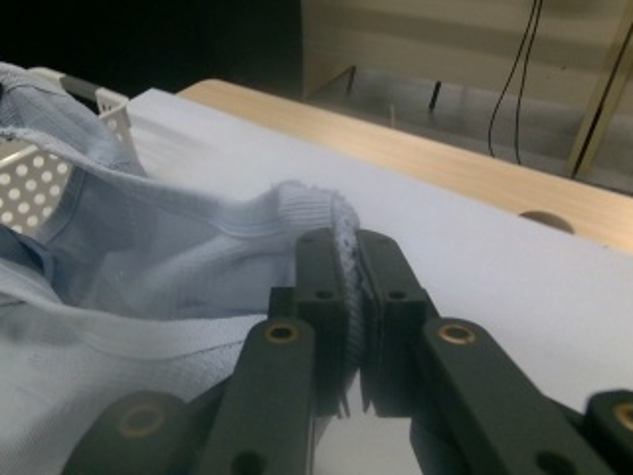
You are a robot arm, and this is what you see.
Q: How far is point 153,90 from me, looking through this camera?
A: 0.620 metres
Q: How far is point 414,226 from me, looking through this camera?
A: 0.367 metres
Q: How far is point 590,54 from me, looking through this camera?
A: 1.173 metres
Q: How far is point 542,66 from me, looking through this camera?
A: 1.252 metres
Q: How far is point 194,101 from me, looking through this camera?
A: 0.579 metres
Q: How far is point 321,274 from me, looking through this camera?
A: 0.087 metres
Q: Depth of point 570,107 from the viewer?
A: 1.286 metres
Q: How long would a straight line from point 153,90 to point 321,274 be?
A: 0.625 metres
